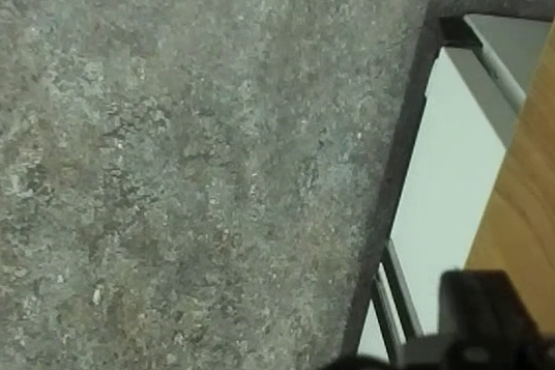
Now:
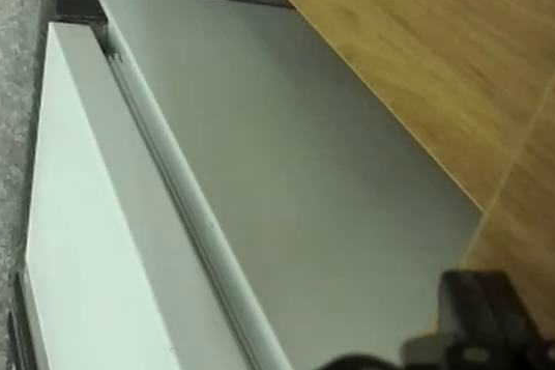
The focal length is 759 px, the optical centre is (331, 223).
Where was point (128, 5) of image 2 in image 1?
[496, 31]
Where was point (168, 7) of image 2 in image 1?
[528, 33]
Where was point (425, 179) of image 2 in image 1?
out of view
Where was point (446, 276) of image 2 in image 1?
on the gripper
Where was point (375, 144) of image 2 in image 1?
out of view
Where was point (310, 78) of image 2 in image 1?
out of view
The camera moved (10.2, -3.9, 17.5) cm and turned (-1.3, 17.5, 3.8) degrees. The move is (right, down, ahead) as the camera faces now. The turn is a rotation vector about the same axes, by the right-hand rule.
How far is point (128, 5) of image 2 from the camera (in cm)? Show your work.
Same point in image 1: (496, 31)
Lens distortion: small
Without the rotation = (496, 31) rotated by (1.3, -17.5, -3.8) degrees = (248, 13)
Parallax in x = 248 - 128 = 120 px
Pixels from centre = 248 - 331 = -83 px
Depth = (focal length · move right - pixels from centre · move ahead) / parallax = (759 · 10.2 - (-83) · 17.5) / 120 = (7741.8 - (-1452.5)) / 120 = 9194.3 / 120 = 76.6 cm
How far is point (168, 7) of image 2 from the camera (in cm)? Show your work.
Same point in image 1: (528, 33)
Lens distortion: small
Without the rotation = (528, 33) rotated by (1.3, -17.5, -3.8) degrees = (279, 15)
Parallax in x = 279 - 168 = 111 px
Pixels from centre = 279 - 331 = -52 px
Depth = (focal length · move right - pixels from centre · move ahead) / parallax = (759 · 10.2 - (-52) · 17.5) / 111 = (7741.8 - (-910)) / 111 = 8651.8 / 111 = 77.9 cm
